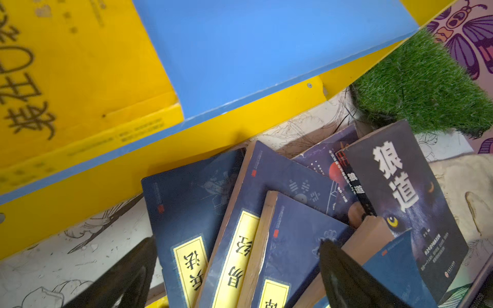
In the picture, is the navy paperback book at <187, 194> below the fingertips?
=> no
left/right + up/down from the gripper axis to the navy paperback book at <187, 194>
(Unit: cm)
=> left 5.8 centimetres, down 4.3 centimetres
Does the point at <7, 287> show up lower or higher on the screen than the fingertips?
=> lower
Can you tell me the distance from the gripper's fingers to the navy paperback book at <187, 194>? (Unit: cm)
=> approximately 11.8 centimetres
